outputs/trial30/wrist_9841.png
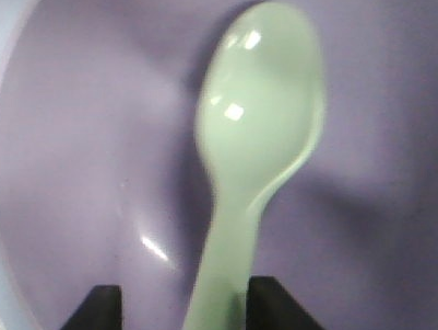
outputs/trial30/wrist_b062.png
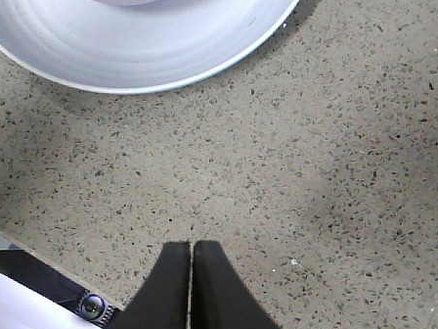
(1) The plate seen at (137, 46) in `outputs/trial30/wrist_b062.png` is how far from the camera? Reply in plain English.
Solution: The camera's distance to the plate seen at (137, 46) in `outputs/trial30/wrist_b062.png` comes out to 28.6cm.
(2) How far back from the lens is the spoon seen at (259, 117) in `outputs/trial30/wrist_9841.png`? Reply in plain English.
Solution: The camera sees the spoon seen at (259, 117) in `outputs/trial30/wrist_9841.png` at a depth of 15.2cm.
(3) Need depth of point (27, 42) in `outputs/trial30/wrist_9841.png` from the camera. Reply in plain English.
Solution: The camera sees point (27, 42) in `outputs/trial30/wrist_9841.png` at a depth of 13.0cm.
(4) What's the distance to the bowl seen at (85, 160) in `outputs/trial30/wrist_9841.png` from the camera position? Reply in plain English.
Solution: The depth of the bowl seen at (85, 160) in `outputs/trial30/wrist_9841.png` is 16.0cm.
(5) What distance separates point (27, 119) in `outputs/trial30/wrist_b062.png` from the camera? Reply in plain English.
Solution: The camera sees point (27, 119) in `outputs/trial30/wrist_b062.png` at a depth of 28.3cm.
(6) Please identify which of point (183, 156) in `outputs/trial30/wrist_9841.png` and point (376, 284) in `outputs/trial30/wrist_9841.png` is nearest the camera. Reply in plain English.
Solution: Checking point (183, 156) in `outputs/trial30/wrist_9841.png` against point (376, 284) in `outputs/trial30/wrist_9841.png`, the one with less depth is point (376, 284) in `outputs/trial30/wrist_9841.png`.
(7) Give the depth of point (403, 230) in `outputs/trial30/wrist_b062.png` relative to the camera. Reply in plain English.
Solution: Point (403, 230) in `outputs/trial30/wrist_b062.png` is at a depth of 26.1cm.
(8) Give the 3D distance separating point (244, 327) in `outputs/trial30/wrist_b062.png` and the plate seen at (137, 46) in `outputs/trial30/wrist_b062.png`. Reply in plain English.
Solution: Going straight from point (244, 327) in `outputs/trial30/wrist_b062.png` to the plate seen at (137, 46) in `outputs/trial30/wrist_b062.png` covers 23.5cm.
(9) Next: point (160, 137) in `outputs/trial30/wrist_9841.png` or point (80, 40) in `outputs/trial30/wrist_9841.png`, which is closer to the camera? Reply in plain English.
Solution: From the camera's viewpoint, the closer of point (160, 137) in `outputs/trial30/wrist_9841.png` and point (80, 40) in `outputs/trial30/wrist_9841.png` is point (80, 40) in `outputs/trial30/wrist_9841.png`.
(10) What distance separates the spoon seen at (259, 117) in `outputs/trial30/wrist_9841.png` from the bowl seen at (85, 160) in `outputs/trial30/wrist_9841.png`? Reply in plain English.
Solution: A straight line from the spoon seen at (259, 117) in `outputs/trial30/wrist_9841.png` to the bowl seen at (85, 160) in `outputs/trial30/wrist_9841.png` would be 5.3cm long.
